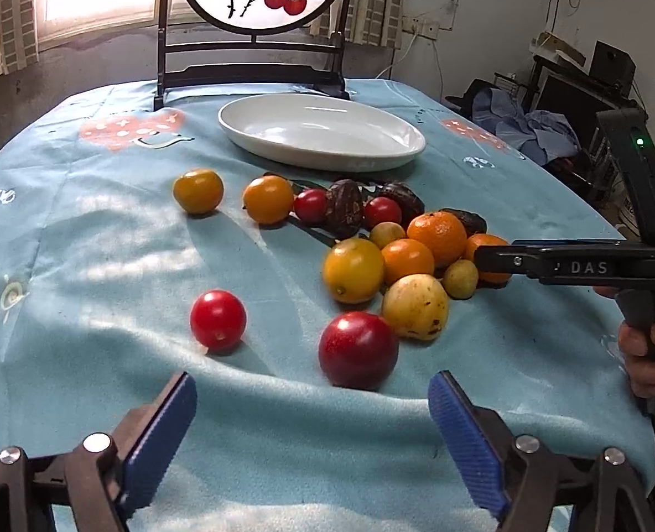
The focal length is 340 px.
The real-world distance between the dark stand seen at column 251, row 74 and the dark red fruit seen at column 359, row 350 is approximately 599 millimeters.
Comparing the dark stand seen at column 251, row 74 and the dark red fruit seen at column 359, row 350, the smaller distance from the camera belongs to the dark red fruit.
Between the spot at pixel column 488, row 345 and the empty white oval plate seen at column 320, row 136, the greater distance from the camera belongs to the empty white oval plate seen at column 320, row 136.
In this image, the depth of the spot at pixel column 479, row 80 is roughly 1221 millimeters.
